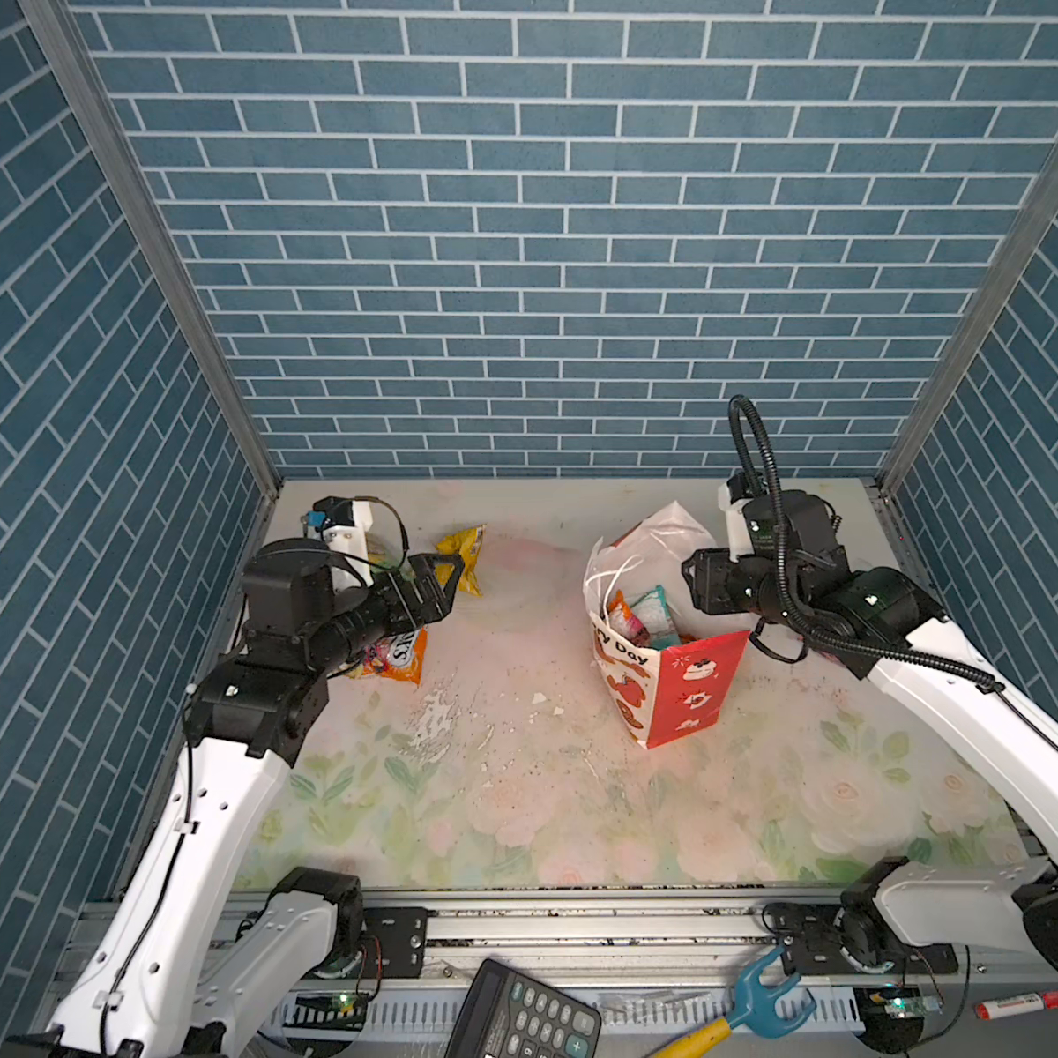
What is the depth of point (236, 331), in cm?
104.4
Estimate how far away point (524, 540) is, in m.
1.171
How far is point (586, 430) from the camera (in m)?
1.203
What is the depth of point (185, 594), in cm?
101.3
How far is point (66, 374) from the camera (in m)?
0.757
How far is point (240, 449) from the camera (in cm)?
119.3
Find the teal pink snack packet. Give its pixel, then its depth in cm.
(650, 619), 96.8 cm
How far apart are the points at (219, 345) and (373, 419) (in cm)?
26.8
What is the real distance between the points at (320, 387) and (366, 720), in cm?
57.6
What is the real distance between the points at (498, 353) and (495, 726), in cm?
59.2
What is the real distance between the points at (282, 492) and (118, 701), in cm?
50.9
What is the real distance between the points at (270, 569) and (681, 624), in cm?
63.1
